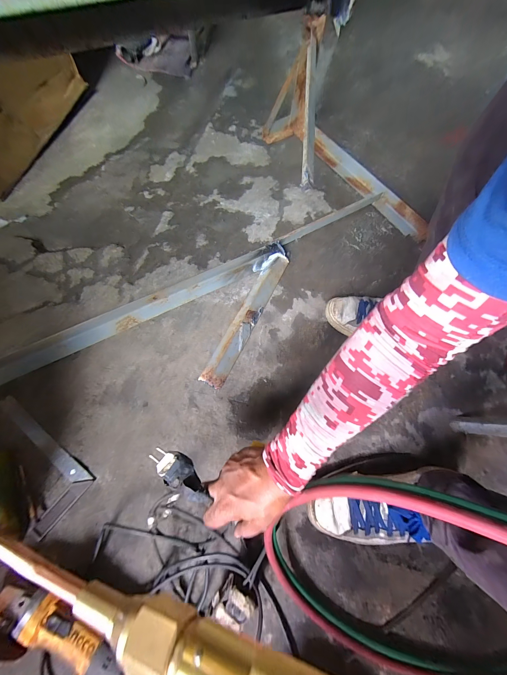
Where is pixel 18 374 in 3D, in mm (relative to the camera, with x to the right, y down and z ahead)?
(-488, 76, 525)

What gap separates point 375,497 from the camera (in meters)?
0.24

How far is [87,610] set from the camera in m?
0.13

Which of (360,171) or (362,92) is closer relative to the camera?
(360,171)

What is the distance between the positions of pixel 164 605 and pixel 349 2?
0.52 meters

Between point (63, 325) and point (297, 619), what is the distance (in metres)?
0.72

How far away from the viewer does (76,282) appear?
631 mm

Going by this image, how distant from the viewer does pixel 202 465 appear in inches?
19.16

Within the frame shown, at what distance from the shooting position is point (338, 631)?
0.40m

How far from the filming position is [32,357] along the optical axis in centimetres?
53.3

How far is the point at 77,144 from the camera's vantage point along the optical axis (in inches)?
33.55

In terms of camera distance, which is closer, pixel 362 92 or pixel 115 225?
pixel 115 225

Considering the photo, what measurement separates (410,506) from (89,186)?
105.1cm

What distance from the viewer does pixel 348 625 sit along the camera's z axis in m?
0.40

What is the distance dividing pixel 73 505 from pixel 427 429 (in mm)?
697

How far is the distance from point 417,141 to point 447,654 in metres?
1.30

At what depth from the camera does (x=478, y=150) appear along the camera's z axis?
0.781 feet

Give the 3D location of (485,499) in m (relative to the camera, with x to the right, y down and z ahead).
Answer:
(0.304, 0.212, 0.331)

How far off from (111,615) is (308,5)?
53.5cm

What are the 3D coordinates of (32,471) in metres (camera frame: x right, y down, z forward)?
(-0.406, 0.246, 0.465)

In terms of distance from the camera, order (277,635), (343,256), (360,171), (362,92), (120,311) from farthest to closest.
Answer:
1. (362,92)
2. (360,171)
3. (343,256)
4. (120,311)
5. (277,635)

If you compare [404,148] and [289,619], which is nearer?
[289,619]

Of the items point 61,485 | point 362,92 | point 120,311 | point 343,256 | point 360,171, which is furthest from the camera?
point 362,92
